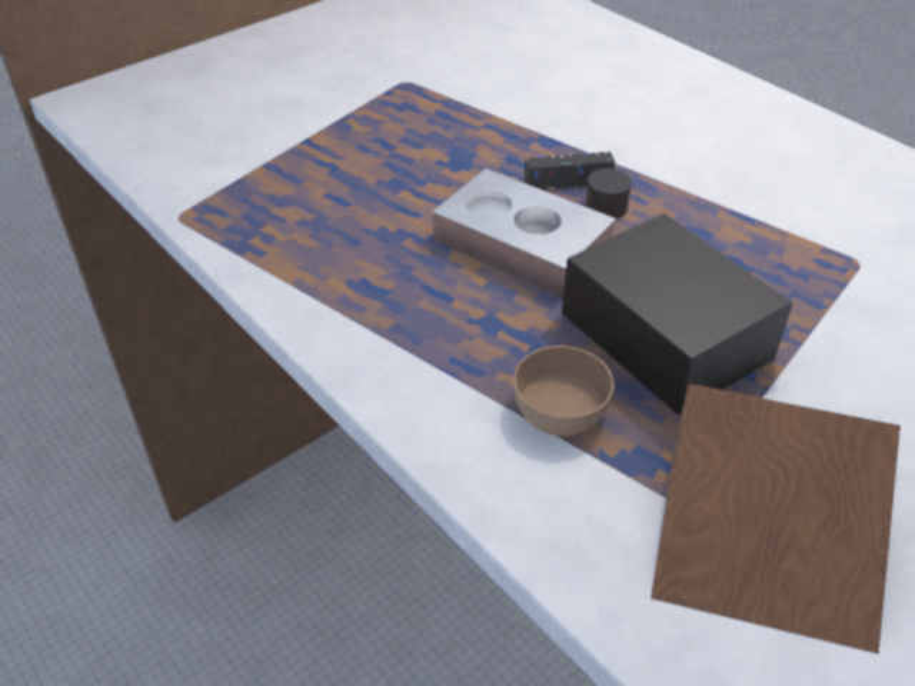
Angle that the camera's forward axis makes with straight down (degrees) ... 46
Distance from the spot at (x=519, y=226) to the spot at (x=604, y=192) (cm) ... 10.0
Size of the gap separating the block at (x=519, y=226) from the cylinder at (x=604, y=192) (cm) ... 3.8
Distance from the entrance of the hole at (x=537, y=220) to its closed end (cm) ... 2.0
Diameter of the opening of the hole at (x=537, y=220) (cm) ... 4.9
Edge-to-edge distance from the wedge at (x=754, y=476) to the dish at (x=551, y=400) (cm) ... 6.0
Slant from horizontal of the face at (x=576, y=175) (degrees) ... 90
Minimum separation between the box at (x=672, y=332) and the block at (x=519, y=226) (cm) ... 1.7
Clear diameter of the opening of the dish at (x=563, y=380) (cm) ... 8.2
